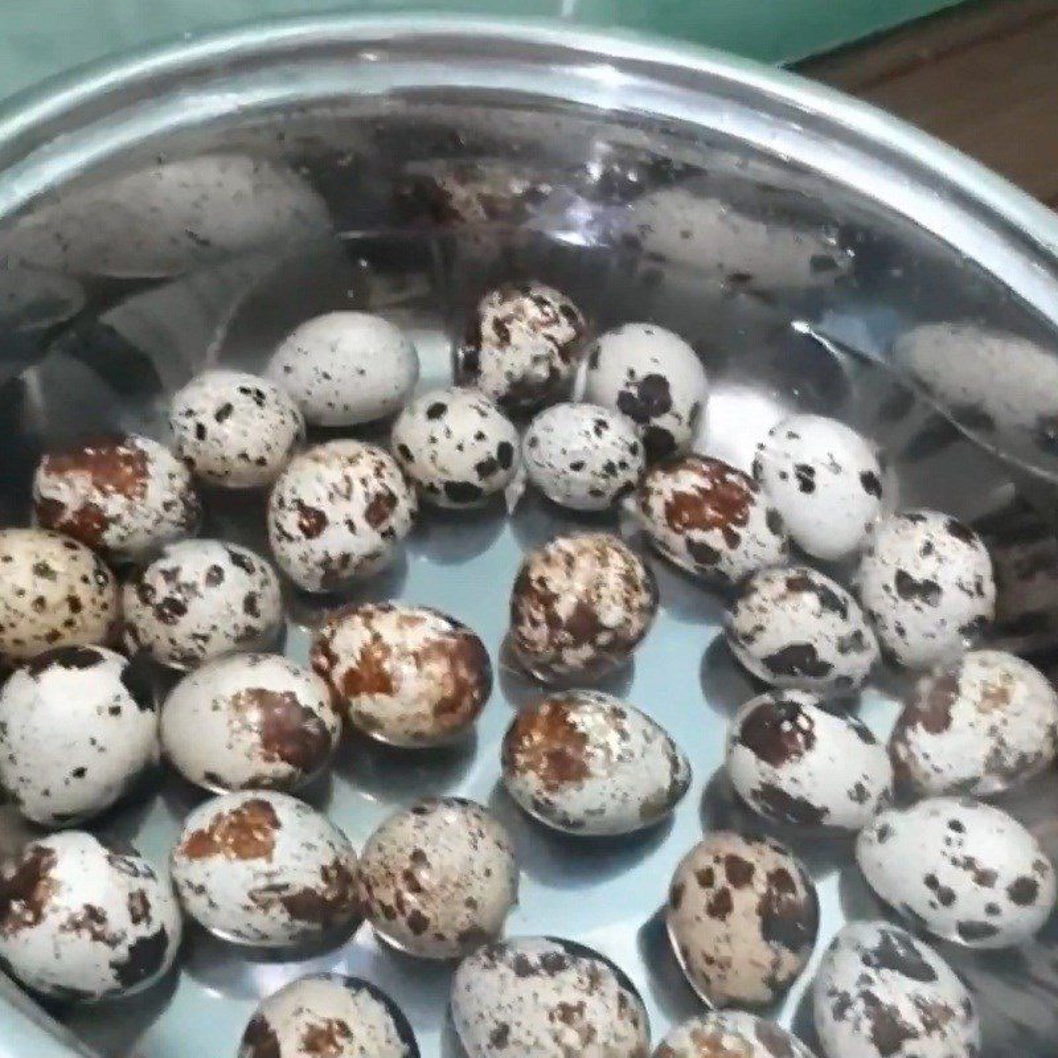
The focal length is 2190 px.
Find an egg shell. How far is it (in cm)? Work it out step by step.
Position in the image: (265, 870)
Edges: (177, 843), (356, 899)
Apparent size = √((356 − 177)² + (899 − 843)²) = 188 px
Physical size ≈ 3.2 cm
Depth = focal length × physical size ÷ apparent size = 2190 × 3.2 ÷ 188 = 37.3 cm
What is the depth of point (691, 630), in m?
0.45
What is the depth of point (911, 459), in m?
0.47
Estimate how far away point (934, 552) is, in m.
0.43
